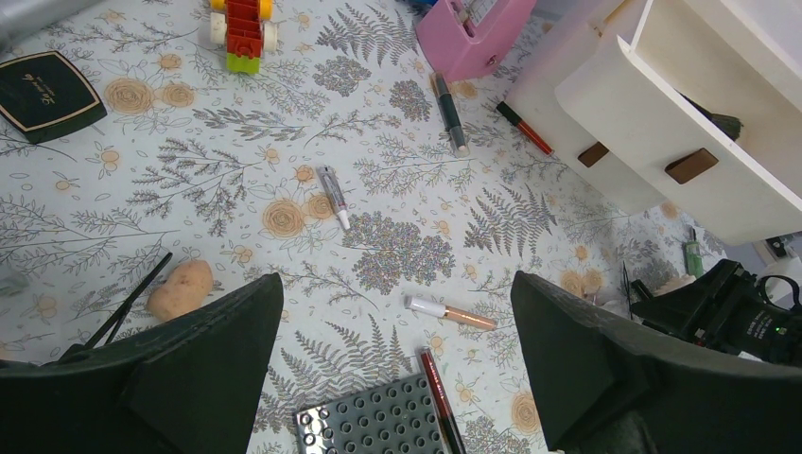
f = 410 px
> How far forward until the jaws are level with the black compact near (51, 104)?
approx. 8.4 in
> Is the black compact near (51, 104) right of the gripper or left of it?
left
